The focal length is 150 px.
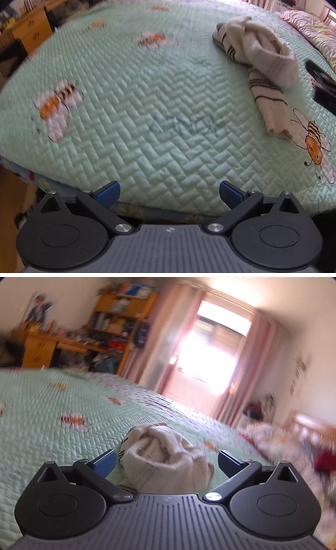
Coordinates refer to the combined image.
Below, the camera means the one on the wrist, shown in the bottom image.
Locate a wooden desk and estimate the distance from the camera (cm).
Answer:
[48,344], 117.3 cm

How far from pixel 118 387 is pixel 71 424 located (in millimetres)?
846

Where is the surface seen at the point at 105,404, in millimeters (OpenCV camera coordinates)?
(-300, -44, 711)

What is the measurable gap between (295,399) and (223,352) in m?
1.525

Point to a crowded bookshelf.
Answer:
(124, 319)

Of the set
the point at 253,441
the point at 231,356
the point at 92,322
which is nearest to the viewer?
the point at 253,441

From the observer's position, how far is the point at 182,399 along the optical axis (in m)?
2.622

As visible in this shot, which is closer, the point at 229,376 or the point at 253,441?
the point at 253,441

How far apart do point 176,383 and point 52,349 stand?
1.935 m

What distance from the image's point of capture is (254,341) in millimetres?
2162

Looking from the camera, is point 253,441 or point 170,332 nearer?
point 253,441

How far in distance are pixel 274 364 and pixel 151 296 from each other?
2362mm

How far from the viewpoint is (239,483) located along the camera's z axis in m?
0.064

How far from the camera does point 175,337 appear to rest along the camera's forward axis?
92.70 inches

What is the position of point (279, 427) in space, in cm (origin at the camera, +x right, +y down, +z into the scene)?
(110.7, 14.3, 128.2)

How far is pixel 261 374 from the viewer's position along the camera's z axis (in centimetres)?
224.4

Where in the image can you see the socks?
(162, 457)

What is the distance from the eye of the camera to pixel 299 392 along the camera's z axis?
5.099 ft

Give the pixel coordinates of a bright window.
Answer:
[216,346]

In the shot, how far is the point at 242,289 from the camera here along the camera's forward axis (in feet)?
5.527

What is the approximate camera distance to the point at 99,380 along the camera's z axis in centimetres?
114.7
